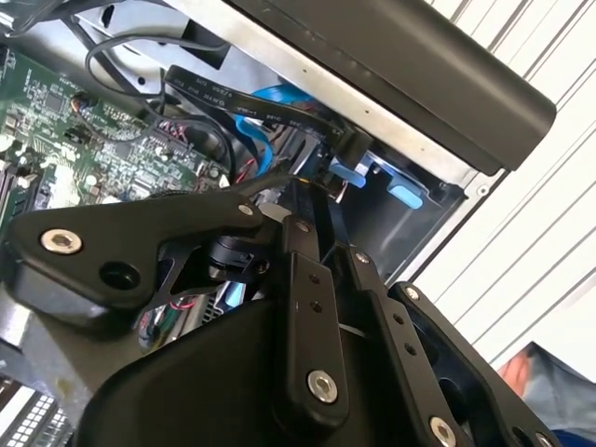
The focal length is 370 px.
pixel [531, 29] or pixel [301, 199] farther away ... pixel [531, 29]
pixel [354, 413] range from camera ... 71 mm
less depth (pixel [122, 393] vs pixel [280, 318]) ... pixel [122, 393]
d(pixel [526, 231], pixel [122, 393]) ... 389 mm
pixel [453, 359] distance from viewpoint ... 98 mm
